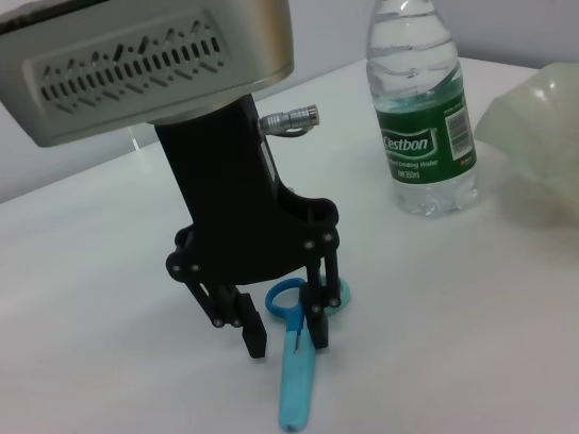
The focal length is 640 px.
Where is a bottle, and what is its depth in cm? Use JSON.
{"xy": [419, 104], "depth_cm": 41.5}
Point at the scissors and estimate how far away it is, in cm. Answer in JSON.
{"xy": [299, 386], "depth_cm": 33.3}
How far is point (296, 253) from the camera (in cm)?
29.5
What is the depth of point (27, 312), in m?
0.508
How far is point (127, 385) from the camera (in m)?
0.384
